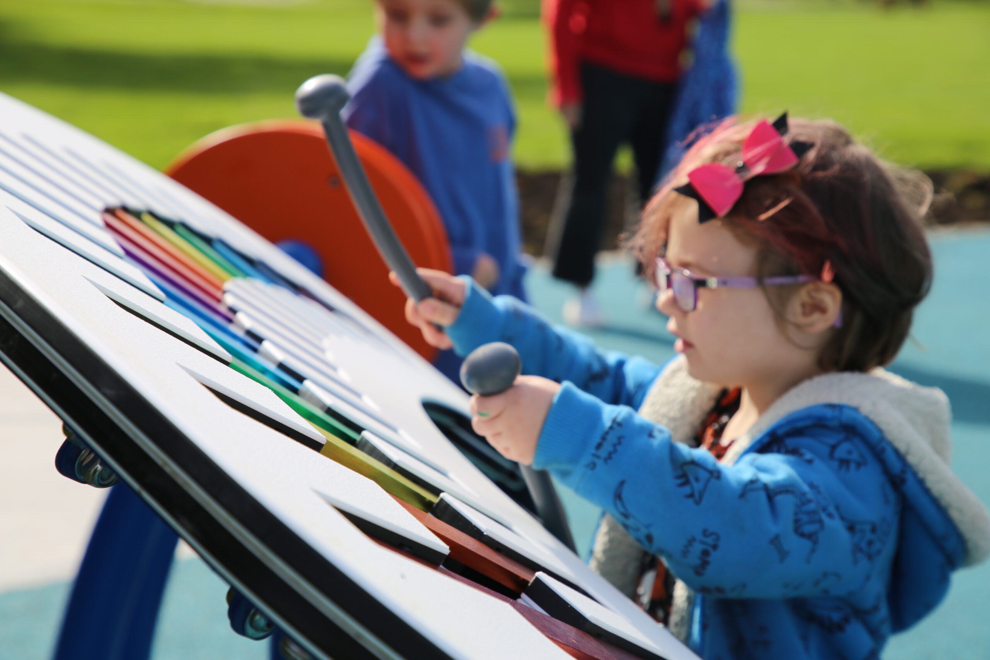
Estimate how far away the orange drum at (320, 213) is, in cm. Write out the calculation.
Edges: (172, 164), (436, 352)
Actual size ~ 26.7 cm
Apparent size = sqrt((436 - 172)**2 + (352 - 164)**2) = 324 px
Focal length ~ 3020 px
Distance from the camera = focal length * actual size / apparent size = 3020 * 26.7 / 324 = 248.9 cm
